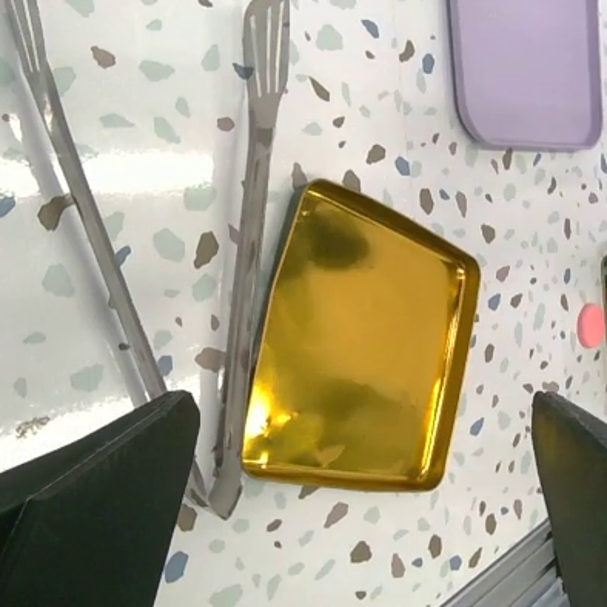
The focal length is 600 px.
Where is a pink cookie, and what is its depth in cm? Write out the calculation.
Pixel: (592, 332)
Opposite edges: (591, 304), (591, 347)
Apparent span = 347 - 304 = 43 px
Actual span: about 4.5 cm
Depth = focal length * actual span / apparent span = 600 * 4.5 / 43 = 62.8 cm
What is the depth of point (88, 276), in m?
0.27
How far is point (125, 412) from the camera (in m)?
0.29
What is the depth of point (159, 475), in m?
0.12
